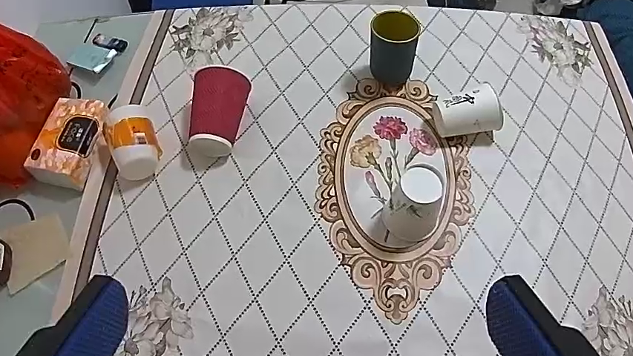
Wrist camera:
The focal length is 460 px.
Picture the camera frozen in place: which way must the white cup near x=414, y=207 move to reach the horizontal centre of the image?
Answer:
left
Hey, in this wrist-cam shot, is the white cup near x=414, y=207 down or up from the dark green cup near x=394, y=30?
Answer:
down
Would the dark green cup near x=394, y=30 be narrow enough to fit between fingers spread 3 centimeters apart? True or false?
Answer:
false
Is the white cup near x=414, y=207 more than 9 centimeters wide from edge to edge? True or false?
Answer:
false
